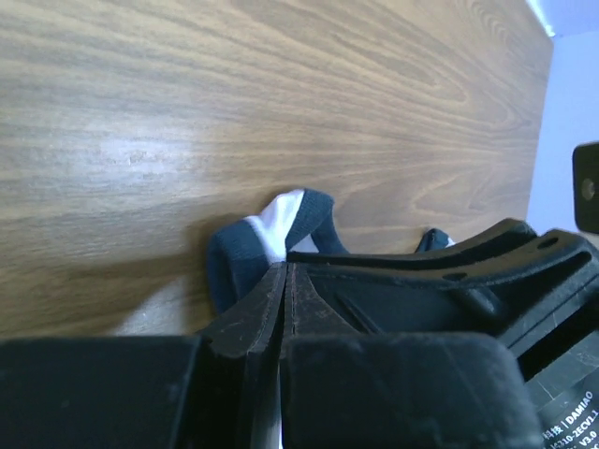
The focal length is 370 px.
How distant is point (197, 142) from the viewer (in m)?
0.14

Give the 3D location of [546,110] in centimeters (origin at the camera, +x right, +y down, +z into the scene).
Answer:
(41.8, -20.4, 62.1)

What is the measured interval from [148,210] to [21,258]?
41 mm

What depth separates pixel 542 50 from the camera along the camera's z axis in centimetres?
52.6

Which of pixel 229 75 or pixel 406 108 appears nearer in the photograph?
pixel 229 75

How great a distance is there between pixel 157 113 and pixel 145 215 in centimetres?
3.7

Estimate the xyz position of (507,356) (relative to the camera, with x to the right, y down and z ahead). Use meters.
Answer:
(0.019, 0.012, 0.033)

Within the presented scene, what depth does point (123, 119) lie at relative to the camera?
122mm

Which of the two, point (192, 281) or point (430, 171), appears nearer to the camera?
point (192, 281)

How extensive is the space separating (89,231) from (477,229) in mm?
419

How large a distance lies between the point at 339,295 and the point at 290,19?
12.8 centimetres

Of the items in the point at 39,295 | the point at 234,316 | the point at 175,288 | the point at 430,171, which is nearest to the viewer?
the point at 234,316

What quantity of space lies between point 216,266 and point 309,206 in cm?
5.8

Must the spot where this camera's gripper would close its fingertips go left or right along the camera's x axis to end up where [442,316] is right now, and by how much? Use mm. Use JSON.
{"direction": "right", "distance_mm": 57}

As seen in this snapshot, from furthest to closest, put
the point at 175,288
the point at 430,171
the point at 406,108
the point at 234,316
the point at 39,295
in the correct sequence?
the point at 430,171, the point at 406,108, the point at 175,288, the point at 39,295, the point at 234,316

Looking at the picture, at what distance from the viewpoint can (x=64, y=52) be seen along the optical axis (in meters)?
0.11

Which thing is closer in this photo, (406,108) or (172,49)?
(172,49)

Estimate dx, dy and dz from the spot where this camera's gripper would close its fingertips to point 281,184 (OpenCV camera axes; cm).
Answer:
(-0.4, -3.8, 3.2)

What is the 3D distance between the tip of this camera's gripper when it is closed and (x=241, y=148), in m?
0.06

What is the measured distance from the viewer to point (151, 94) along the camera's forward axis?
0.13m

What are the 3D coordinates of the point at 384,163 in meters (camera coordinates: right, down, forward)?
(0.056, -0.046, 0.251)

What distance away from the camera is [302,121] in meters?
0.19

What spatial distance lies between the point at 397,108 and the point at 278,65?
11.4cm

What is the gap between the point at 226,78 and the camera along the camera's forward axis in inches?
5.86

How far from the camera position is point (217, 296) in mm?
155

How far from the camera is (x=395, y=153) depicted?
26.0cm

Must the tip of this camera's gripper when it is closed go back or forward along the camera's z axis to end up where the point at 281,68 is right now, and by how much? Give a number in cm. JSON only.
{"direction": "forward", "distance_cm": 2.0}
